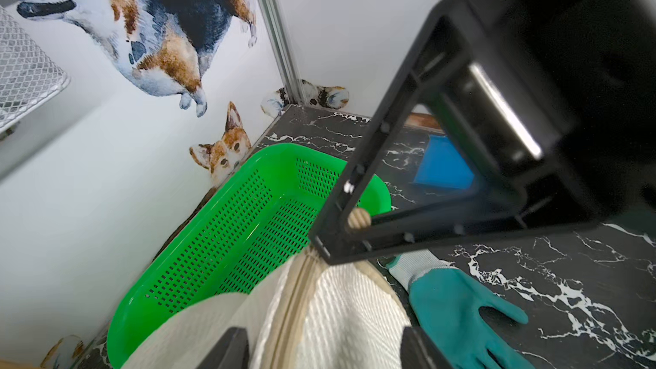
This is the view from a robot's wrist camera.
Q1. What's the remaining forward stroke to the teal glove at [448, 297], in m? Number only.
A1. 0.227

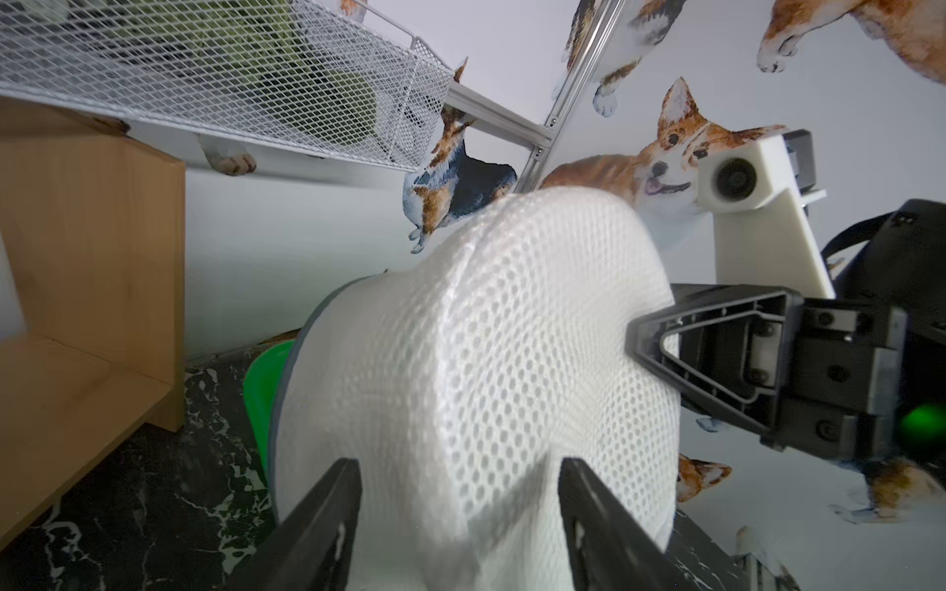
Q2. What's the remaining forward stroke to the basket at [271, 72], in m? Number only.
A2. 0.222

